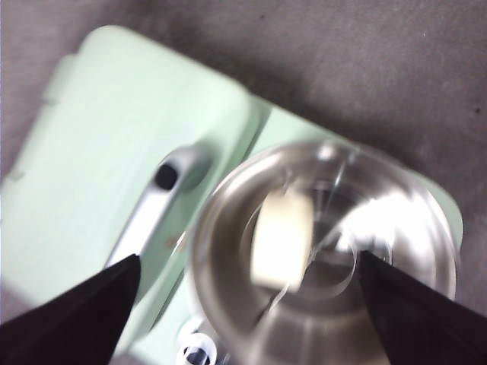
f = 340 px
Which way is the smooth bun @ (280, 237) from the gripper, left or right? My answer: right.
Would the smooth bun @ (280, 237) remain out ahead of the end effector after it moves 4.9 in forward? No.
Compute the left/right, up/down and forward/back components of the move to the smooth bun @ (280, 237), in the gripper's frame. It's 0.7 in to the right, 1.4 in down and 3.2 in forward in the gripper's frame.
